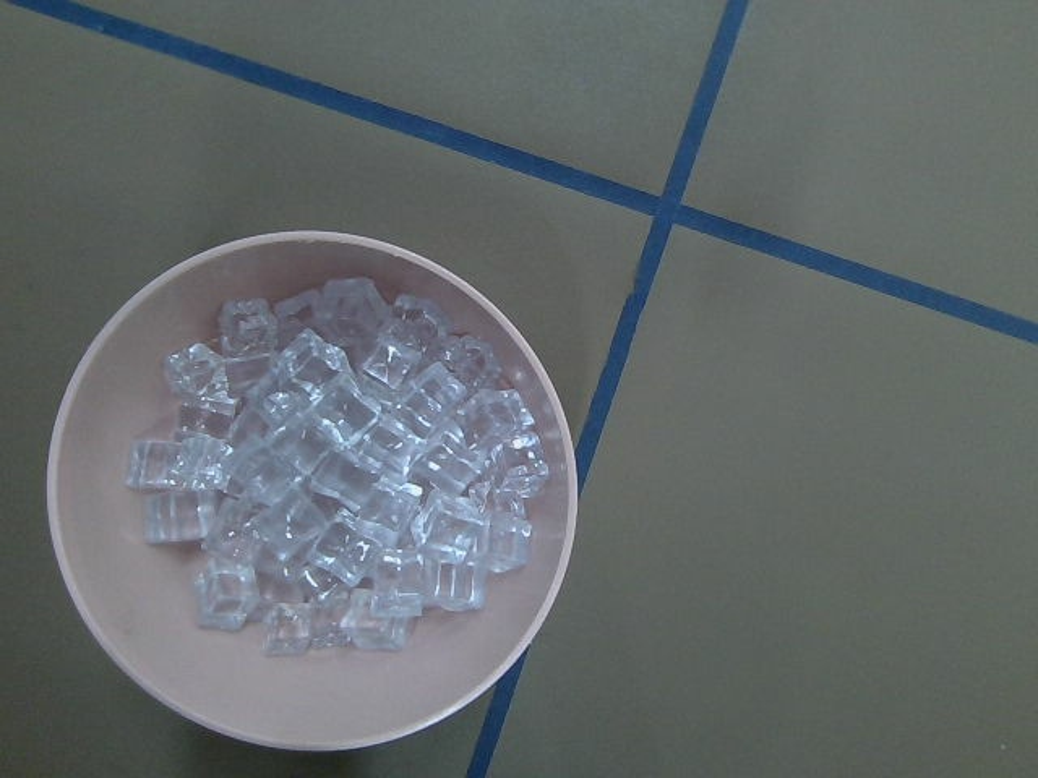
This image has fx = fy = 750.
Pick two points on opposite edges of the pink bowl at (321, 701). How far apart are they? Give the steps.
Real size ≈ 20.2 cm
Edges: (47, 491), (574, 491)
Size in pixels = 574 − 47 = 527 px
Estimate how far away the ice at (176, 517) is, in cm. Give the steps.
Real size ≈ 2.9 cm
Edges: (145, 517), (214, 517)
Size in pixels = 214 − 145 = 69 px
Depth = focal length × real size / size in pixels = 750 × 2.9 / 69 = 31.5 cm
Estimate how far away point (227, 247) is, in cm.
28.0
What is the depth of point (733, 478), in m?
0.387
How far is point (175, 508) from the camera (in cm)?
33.1
